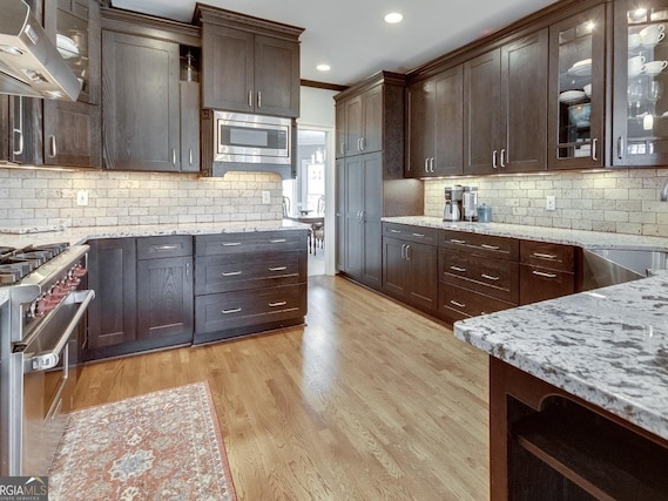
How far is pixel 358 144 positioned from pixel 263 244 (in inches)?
90.6

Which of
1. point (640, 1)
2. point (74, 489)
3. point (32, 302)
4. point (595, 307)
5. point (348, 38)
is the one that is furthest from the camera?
point (348, 38)

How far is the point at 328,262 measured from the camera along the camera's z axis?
19.6 feet

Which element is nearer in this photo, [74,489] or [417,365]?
[74,489]

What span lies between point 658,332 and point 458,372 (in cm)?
213

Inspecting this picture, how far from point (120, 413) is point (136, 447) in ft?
1.23

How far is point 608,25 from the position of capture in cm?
261

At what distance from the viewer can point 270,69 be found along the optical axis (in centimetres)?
357

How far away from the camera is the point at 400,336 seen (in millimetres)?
3457

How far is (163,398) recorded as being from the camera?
95.1 inches

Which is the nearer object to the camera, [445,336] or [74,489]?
[74,489]

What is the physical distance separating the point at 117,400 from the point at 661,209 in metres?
3.60

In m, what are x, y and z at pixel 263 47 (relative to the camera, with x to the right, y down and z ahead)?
(-0.59, -1.72, 3.54)

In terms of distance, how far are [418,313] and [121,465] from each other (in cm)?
289

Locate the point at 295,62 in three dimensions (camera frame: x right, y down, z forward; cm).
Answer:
(-34, -167, 370)

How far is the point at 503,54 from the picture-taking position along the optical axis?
132 inches

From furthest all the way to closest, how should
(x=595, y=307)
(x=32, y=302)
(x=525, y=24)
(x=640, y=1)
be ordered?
1. (x=525, y=24)
2. (x=640, y=1)
3. (x=32, y=302)
4. (x=595, y=307)

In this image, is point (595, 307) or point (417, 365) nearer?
point (595, 307)

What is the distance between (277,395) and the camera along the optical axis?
2438mm

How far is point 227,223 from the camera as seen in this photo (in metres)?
3.67

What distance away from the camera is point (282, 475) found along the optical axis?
1744 mm

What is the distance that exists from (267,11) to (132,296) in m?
2.41

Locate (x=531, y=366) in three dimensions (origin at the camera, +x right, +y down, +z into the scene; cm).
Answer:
(30, 17, 61)
